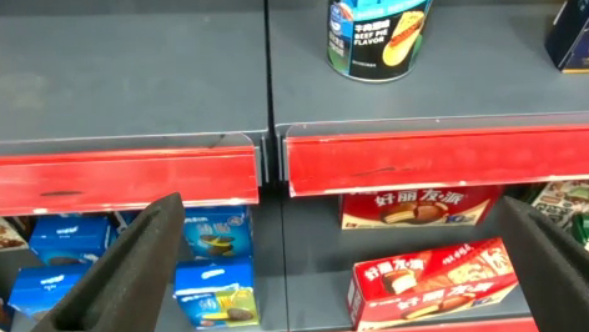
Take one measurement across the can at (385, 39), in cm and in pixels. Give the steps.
Real span ~ 6.6 cm
Endpoints: (328, 39), (421, 39)
Span in pixels = 421 - 328 = 93 px
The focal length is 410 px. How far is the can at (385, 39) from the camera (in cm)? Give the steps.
Distance = focal length * real span / span in pixels = 410 * 6.6 / 93 = 29.1 cm
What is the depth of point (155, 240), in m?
0.100
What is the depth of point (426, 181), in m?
0.291
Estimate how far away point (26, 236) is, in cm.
62.5
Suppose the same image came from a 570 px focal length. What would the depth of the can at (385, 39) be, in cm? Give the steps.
Distance = focal length * real span / span in pixels = 570 * 6.6 / 93 = 40.5 cm
